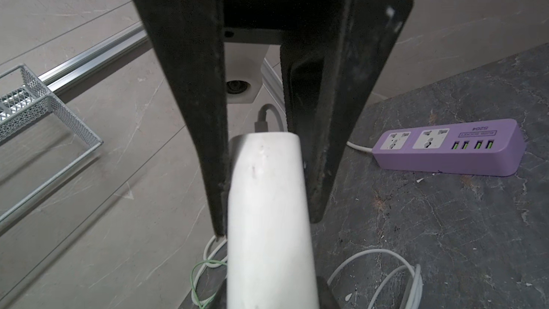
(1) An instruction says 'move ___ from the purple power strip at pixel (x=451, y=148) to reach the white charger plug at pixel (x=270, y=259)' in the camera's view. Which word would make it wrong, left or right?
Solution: right
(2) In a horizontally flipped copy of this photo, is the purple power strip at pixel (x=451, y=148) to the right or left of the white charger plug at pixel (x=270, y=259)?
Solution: left
